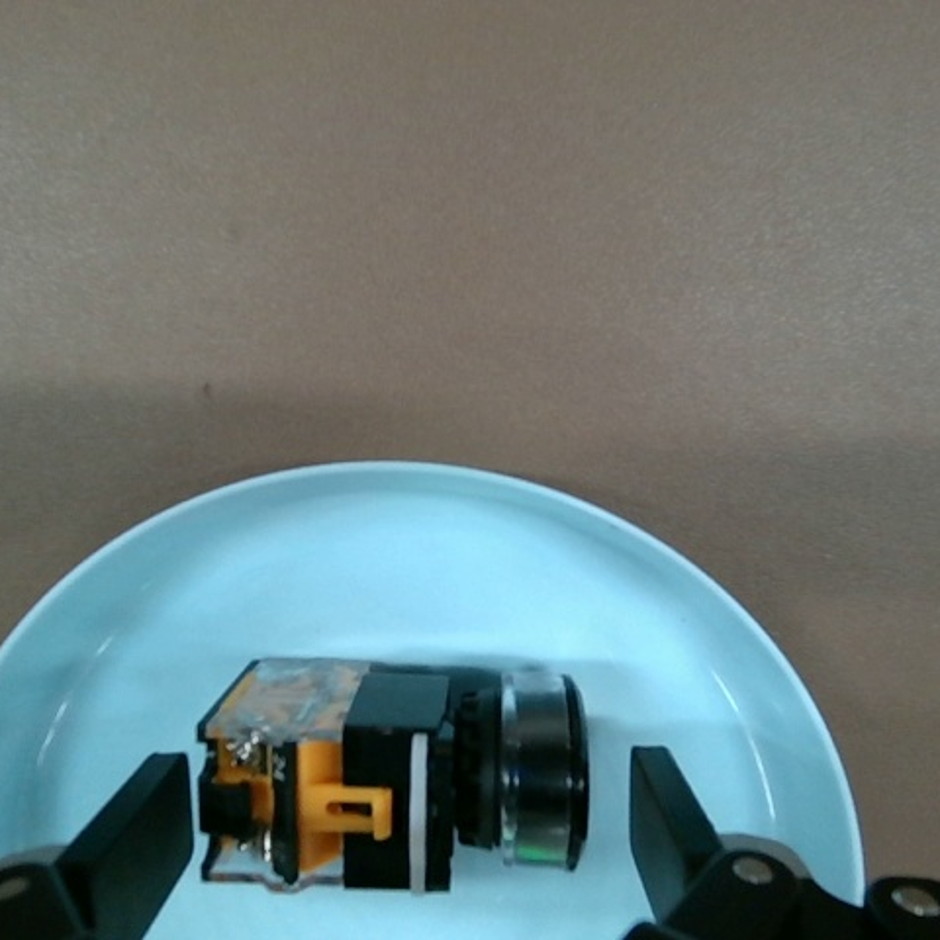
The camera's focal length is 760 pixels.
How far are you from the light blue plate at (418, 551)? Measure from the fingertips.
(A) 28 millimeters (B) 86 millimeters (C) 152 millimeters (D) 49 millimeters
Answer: (D) 49 millimeters
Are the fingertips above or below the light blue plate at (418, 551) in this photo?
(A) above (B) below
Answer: (B) below
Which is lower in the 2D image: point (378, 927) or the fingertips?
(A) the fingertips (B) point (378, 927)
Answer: (B) point (378, 927)
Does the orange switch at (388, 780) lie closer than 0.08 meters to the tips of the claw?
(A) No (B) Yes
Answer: (B) Yes
